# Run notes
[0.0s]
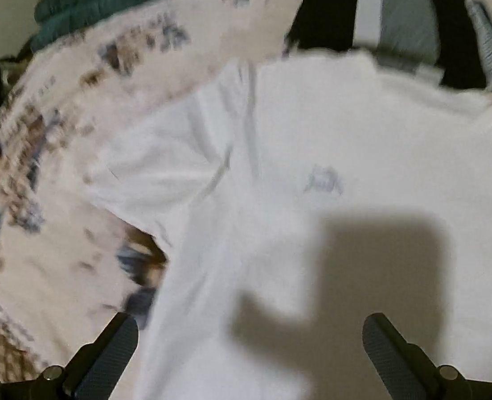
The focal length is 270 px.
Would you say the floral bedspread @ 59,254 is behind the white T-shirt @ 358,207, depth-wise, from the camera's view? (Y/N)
Y
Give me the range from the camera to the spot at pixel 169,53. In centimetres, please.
roughly 33.8 centimeters
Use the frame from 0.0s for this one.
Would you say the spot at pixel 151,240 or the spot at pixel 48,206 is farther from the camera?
the spot at pixel 48,206
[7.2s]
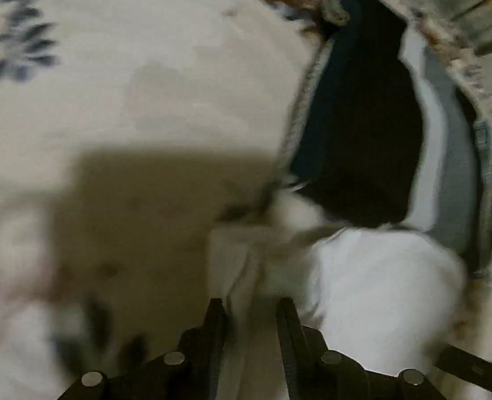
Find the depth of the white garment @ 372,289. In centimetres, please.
roughly 15.8 centimeters
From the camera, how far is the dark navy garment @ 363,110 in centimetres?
roughly 13.1 centimeters
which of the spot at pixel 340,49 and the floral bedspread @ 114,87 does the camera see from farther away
the spot at pixel 340,49
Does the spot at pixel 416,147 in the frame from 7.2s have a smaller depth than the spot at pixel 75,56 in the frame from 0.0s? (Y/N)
Y
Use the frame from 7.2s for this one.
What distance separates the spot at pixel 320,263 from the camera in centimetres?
roughly 13.6 centimeters
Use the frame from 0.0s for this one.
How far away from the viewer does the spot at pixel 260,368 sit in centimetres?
roughly 16.6 centimeters
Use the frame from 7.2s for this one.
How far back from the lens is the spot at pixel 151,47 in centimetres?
roughly 13.3 centimeters
